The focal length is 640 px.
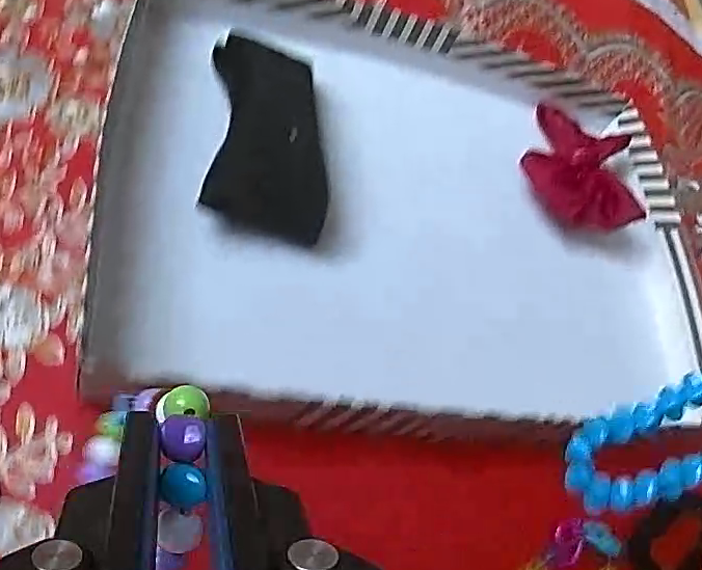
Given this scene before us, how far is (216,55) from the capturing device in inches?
11.63

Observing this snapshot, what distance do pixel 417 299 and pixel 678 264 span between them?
189 millimetres

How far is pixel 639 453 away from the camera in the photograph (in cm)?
31.6

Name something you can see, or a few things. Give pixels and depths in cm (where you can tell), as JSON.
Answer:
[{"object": "shallow white box", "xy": [443, 310], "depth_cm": 30.4}, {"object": "black pouch", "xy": [267, 145], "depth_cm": 27.1}, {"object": "blue bead bracelet", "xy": [652, 444]}, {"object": "multicoloured bead bracelet", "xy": [182, 436]}, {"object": "red bow", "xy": [581, 171], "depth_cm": 37.1}]

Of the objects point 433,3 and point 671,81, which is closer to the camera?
point 433,3

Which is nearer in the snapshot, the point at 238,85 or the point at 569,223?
the point at 238,85

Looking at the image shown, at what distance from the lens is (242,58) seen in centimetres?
29.2

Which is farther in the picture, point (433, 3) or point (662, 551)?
point (433, 3)

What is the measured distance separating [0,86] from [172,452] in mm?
239

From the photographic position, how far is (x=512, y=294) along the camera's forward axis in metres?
0.327

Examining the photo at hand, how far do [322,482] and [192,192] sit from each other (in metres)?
0.138

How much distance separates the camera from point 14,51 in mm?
281

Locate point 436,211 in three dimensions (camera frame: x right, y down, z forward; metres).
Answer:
(0.045, -0.038, 0.332)

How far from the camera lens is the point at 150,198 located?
0.267 metres

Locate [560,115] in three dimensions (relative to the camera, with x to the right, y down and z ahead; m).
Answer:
(0.145, -0.110, 0.405)

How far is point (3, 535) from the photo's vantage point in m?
0.185

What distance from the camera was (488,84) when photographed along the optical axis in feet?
1.300

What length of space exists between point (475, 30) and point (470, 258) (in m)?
0.186
